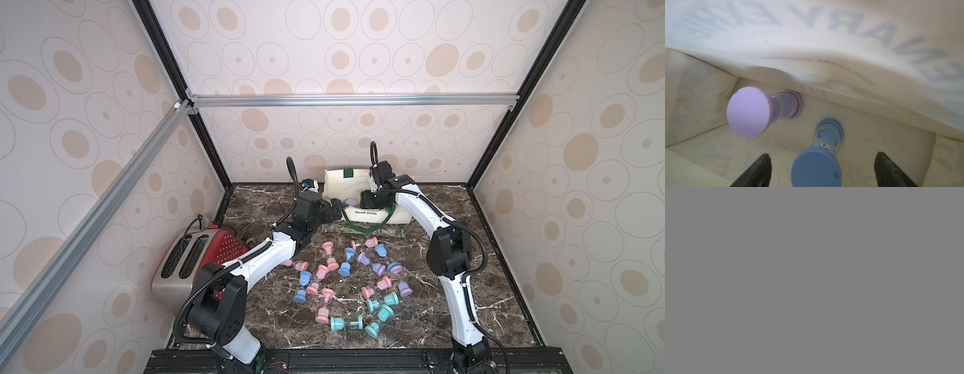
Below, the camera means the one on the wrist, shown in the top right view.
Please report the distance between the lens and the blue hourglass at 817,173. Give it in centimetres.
Approx. 11.3 cm
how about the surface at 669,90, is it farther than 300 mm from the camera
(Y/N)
N
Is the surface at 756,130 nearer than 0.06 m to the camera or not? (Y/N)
N
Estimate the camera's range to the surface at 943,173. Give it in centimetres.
Approx. 14.4 cm
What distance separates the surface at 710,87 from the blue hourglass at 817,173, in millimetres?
Approx. 174 mm
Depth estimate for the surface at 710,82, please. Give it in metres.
Approx. 0.185 m
